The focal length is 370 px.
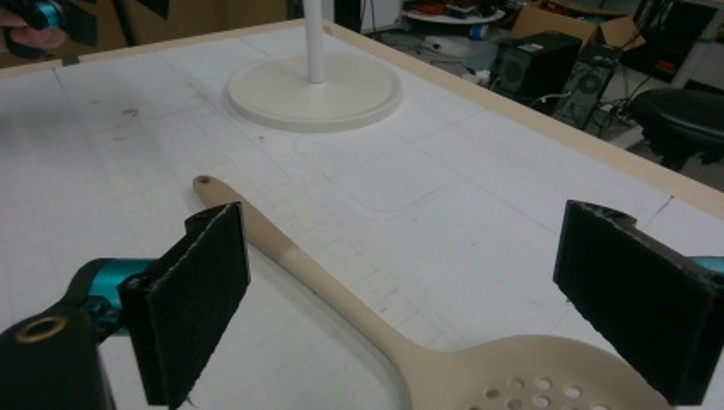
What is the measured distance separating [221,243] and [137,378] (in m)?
0.160

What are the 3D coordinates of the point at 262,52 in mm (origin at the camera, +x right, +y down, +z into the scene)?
(-148, -226, 550)

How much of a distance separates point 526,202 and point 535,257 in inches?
2.44

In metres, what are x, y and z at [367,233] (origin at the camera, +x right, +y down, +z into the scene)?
(0.005, 0.021, 0.276)

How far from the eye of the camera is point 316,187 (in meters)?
0.315

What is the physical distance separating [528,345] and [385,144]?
9.03 inches

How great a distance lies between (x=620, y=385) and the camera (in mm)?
175

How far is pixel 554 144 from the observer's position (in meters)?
0.384

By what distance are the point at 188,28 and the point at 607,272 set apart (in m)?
2.225

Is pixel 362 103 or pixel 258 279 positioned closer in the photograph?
pixel 258 279

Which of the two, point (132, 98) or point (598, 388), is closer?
point (598, 388)

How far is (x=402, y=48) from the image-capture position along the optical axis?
2.475m

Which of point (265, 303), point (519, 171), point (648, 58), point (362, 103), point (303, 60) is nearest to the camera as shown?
point (265, 303)

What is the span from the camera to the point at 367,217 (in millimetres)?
289

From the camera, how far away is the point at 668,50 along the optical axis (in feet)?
6.818

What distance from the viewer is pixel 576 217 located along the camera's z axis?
0.090 metres

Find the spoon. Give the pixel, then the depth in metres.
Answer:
[427, 351], 0.207 metres

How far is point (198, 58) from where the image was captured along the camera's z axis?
0.521 metres
